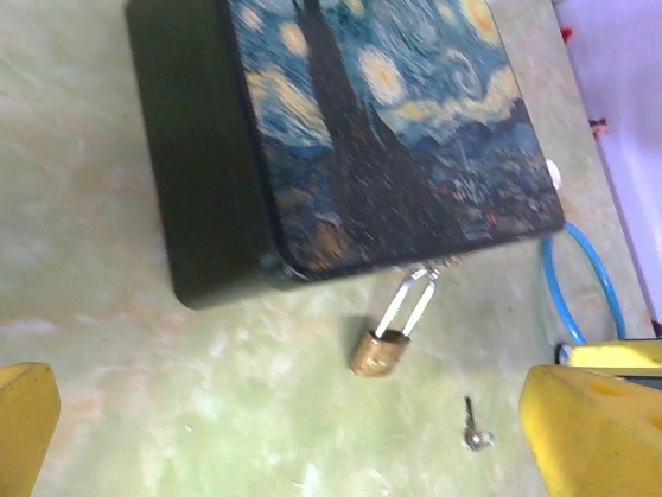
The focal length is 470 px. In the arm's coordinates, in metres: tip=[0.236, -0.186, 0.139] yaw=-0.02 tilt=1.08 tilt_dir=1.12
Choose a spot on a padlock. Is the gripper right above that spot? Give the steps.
Padlock: pixel (381, 349)
Spot straight below the gripper: (98, 385)
Offset right in the picture ≈ 0.144 m
Offset up in the picture ≈ 0.025 m
Picture right, in the arm's axes = (cos(yaw), sin(yaw)) = (cos(-0.02), sin(-0.02)) = (1.000, -0.020)
Picture up, in the arm's axes = (-sin(yaw), cos(yaw)) = (0.020, 1.000)
Move = offset right × picture right + offset up × picture up = 0.144 × (1.000, -0.020) + 0.025 × (0.020, 1.000) = (0.144, 0.022) m
New position = tip + move = (0.236, -0.186) + (0.144, 0.022) = (0.380, -0.164) m
Length of the move = √(0.144² + 0.022²) = 0.146 m
Lined up (within 0.02 m)? 0.146 ≥ 0.02, so no
